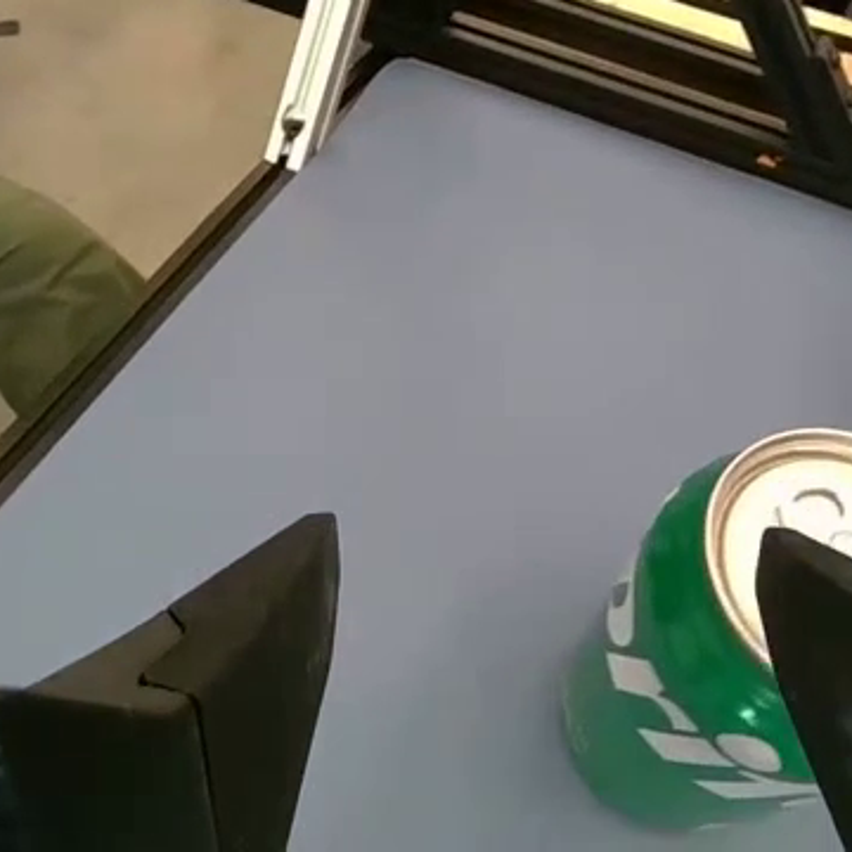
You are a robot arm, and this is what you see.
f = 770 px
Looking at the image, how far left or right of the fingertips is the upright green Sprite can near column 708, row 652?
For the upright green Sprite can near column 708, row 652: 2.9 cm to the right.

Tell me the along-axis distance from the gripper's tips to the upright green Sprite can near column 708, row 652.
Estimated 1.5 cm.

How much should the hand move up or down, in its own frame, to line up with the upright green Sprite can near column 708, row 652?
It's 2.8 cm down.

